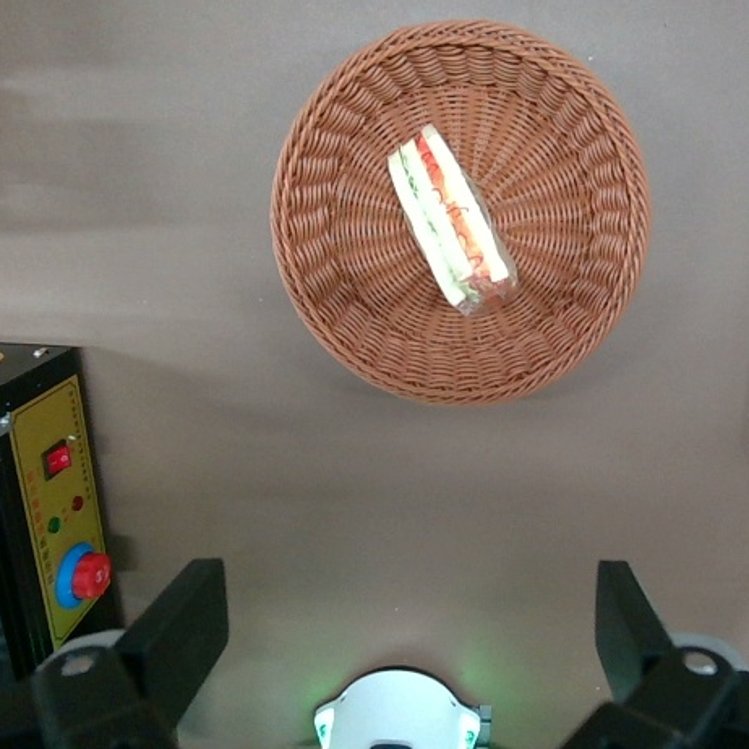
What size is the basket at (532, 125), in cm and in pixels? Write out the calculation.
Actual size ≈ 28.9 cm
Opposite edges: (459, 21), (459, 402)
Apparent size = 402 - 21 = 381 px
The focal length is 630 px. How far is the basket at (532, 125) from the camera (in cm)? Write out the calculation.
Depth = focal length × actual size / apparent size = 630 × 28.9 / 381 = 47.8 cm
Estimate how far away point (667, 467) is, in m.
0.618
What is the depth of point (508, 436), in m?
0.606
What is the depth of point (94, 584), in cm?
58.3
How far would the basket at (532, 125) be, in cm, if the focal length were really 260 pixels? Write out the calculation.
Depth = focal length × actual size / apparent size = 260 × 28.9 / 381 = 19.7 cm
